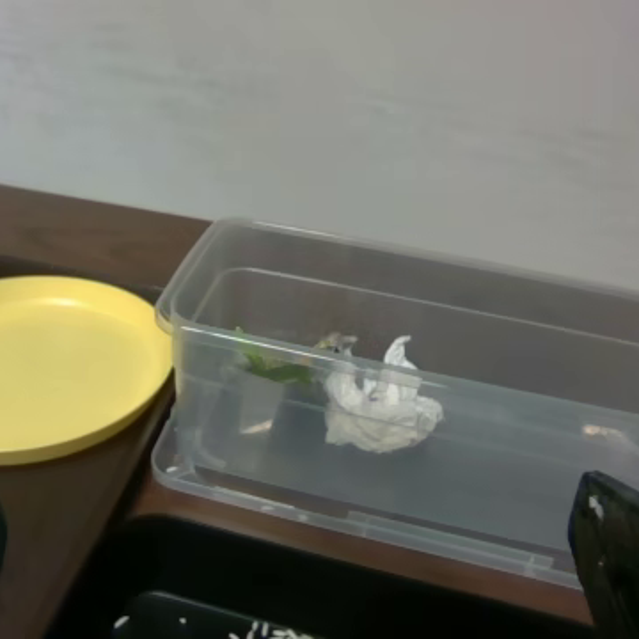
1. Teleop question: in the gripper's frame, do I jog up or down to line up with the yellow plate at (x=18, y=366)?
Down
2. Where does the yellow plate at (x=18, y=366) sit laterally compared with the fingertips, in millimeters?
Left 168 mm
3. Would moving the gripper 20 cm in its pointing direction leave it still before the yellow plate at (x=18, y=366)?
Yes
